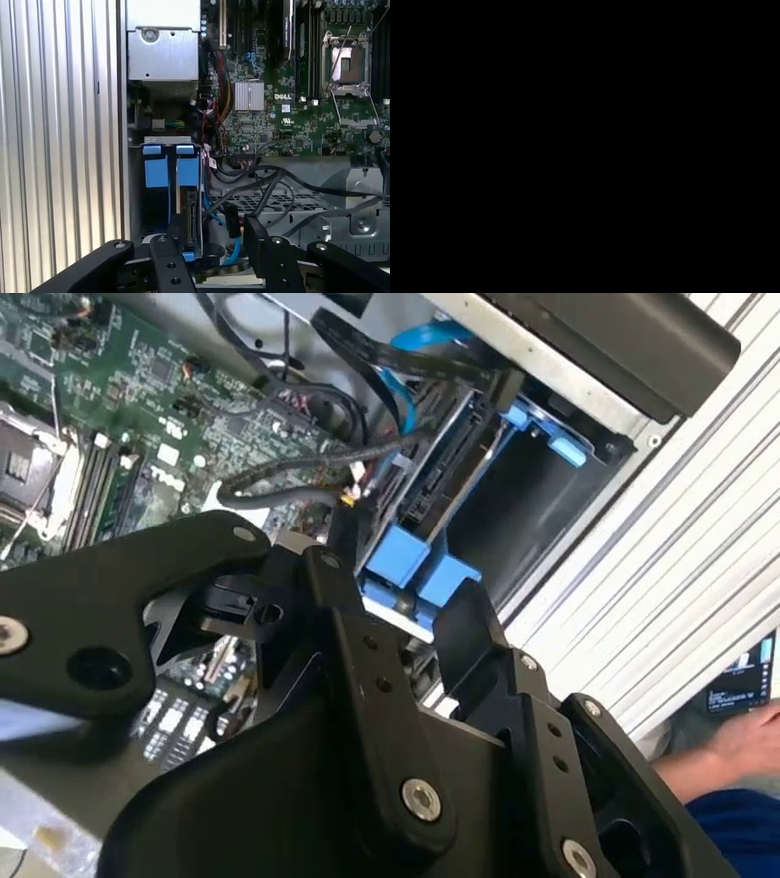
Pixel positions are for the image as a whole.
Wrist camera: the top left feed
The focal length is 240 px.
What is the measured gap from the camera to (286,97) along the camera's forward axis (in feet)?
1.221

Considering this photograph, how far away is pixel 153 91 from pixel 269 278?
22.4cm

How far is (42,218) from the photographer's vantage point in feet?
1.200

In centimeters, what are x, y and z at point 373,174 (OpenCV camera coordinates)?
(22.6, 3.1, 30.1)

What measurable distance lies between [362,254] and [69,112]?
0.452 meters

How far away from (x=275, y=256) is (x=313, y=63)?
346 mm

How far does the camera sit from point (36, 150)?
0.362 m

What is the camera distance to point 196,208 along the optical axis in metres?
0.240

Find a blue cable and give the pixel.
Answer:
[236, 249]

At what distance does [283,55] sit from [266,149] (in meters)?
0.138

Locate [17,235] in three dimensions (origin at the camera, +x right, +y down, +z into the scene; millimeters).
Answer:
(-270, 130, 363)

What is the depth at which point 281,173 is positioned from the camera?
1.287ft

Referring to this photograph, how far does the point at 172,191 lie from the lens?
0.859ft

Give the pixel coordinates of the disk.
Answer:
(194, 223)

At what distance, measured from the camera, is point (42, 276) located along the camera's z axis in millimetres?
368

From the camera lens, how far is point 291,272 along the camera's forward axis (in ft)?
0.280

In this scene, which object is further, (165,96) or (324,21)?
(324,21)

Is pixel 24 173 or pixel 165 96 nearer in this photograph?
pixel 165 96

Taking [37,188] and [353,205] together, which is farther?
[37,188]
